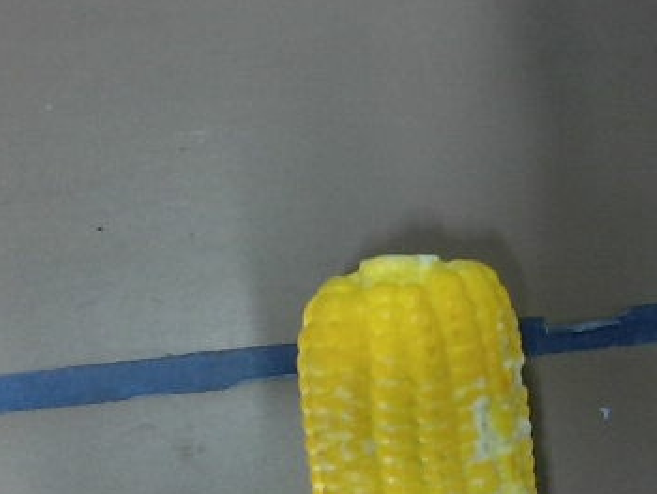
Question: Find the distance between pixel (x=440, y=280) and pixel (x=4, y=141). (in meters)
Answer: 0.12

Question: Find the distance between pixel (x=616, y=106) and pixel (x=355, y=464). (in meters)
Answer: 0.11

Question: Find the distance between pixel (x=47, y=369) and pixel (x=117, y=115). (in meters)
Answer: 0.07

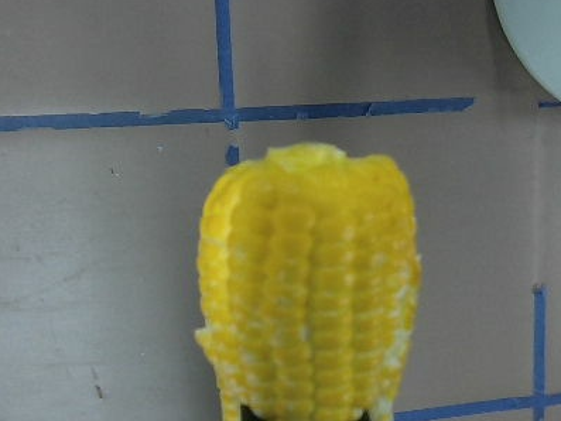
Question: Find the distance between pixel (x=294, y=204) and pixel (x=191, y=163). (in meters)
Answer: 0.33

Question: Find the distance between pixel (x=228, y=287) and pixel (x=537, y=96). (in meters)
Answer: 0.43

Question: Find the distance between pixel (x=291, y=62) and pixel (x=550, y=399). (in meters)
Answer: 0.34

